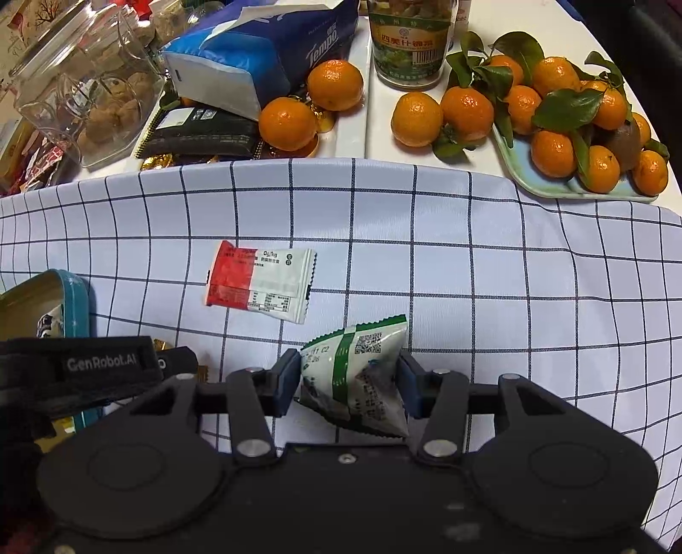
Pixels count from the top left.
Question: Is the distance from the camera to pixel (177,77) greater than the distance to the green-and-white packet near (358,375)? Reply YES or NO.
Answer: YES

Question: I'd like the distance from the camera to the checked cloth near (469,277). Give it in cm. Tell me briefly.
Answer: The depth of the checked cloth near (469,277) is 20.0 centimeters.

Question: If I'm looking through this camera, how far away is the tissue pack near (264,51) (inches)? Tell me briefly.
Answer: The camera is separated from the tissue pack near (264,51) by 6.9 inches.

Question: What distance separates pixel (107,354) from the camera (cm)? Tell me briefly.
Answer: Seen from the camera, pixel (107,354) lies at a depth of 8.9 centimeters.

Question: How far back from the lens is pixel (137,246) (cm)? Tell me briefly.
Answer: Pixel (137,246) is at a depth of 22.4 centimeters.

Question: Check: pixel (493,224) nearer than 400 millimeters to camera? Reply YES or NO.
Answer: YES

